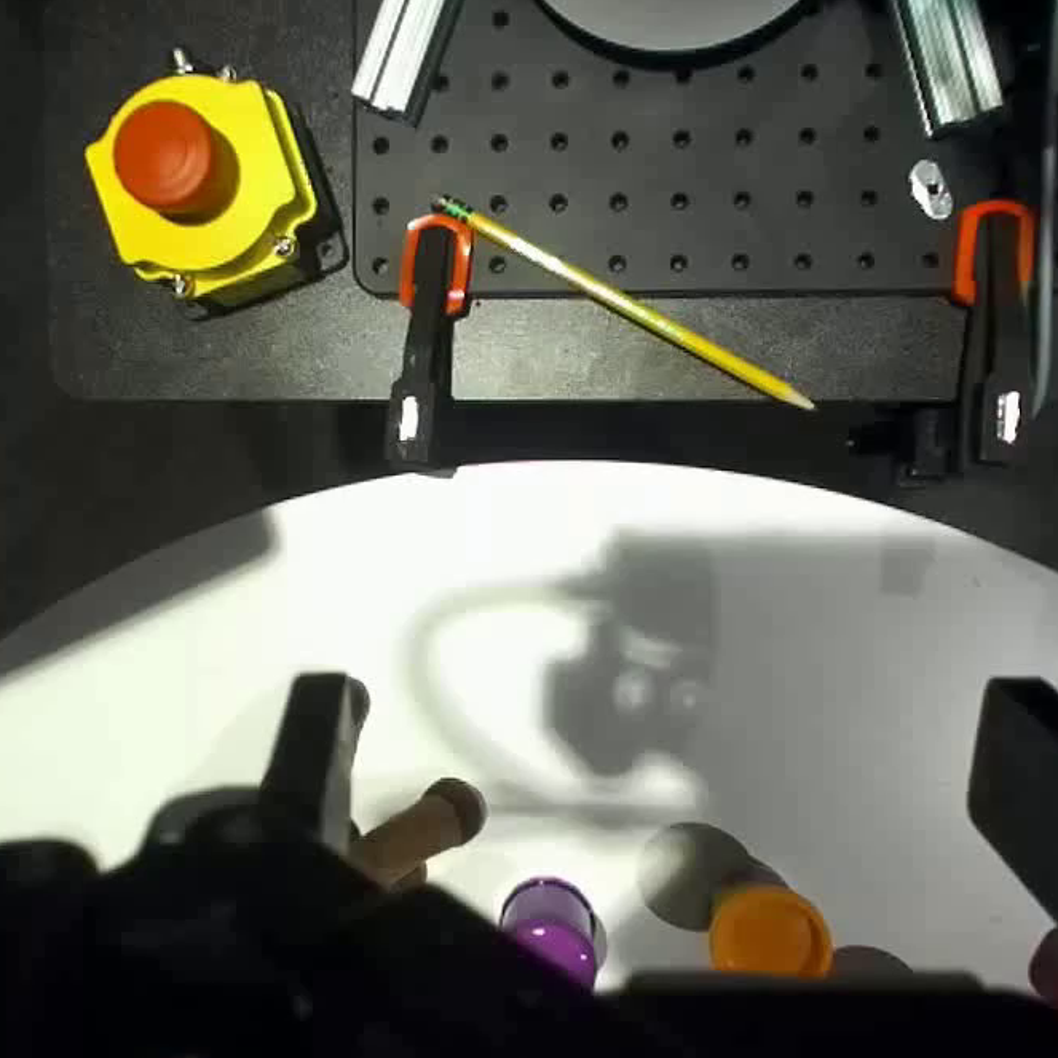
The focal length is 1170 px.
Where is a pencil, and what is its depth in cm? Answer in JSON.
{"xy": [631, 307], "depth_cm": 50.2}
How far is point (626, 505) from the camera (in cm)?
55.1
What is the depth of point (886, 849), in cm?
54.9
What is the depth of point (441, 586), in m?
0.57
